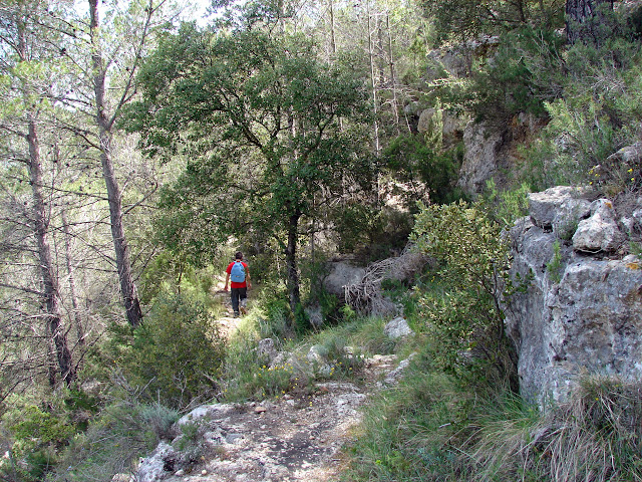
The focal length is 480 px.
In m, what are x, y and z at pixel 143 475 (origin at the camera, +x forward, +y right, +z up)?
(4.18, -1.55, -2.06)

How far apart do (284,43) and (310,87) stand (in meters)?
1.67

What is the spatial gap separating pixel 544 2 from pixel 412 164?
4343 mm

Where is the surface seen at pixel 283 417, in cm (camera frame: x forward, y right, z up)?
(495, -39, -183)

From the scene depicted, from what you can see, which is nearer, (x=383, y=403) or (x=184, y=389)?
(x=383, y=403)

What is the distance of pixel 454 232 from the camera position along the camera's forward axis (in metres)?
3.85

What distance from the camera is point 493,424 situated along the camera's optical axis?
3.27 m

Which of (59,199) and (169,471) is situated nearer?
(169,471)

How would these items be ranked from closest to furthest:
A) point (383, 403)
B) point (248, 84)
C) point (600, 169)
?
point (600, 169)
point (383, 403)
point (248, 84)

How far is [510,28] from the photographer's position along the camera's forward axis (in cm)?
984

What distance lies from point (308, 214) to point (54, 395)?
7193 millimetres

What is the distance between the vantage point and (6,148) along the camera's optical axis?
436 inches

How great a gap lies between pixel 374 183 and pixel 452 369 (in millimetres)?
7804

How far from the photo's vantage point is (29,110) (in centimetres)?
1068

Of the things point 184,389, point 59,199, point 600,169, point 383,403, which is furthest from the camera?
point 59,199

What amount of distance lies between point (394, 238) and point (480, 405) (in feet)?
24.8

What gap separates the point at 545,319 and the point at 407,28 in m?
16.8

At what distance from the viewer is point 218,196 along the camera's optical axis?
11109mm

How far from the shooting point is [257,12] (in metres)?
10.9

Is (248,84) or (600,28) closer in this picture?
(600,28)

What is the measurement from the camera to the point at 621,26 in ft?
23.8

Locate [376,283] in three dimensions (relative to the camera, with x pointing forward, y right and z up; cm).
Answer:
(993, 116, -89)

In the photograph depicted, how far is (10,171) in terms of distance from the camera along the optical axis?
11781 millimetres
